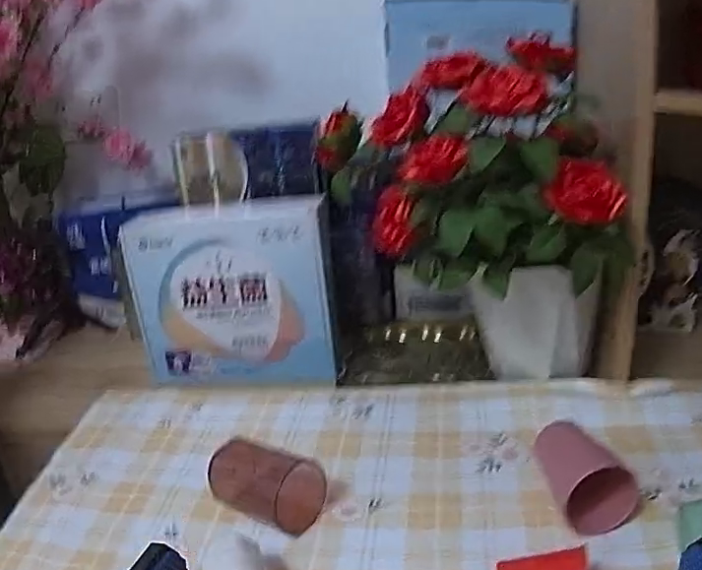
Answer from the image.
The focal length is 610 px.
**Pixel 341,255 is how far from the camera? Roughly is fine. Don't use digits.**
eighty-nine centimetres

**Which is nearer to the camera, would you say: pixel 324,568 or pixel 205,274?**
pixel 324,568

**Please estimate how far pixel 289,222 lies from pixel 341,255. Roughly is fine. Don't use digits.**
sixteen centimetres

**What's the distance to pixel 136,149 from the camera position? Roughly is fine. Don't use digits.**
eighty-nine centimetres

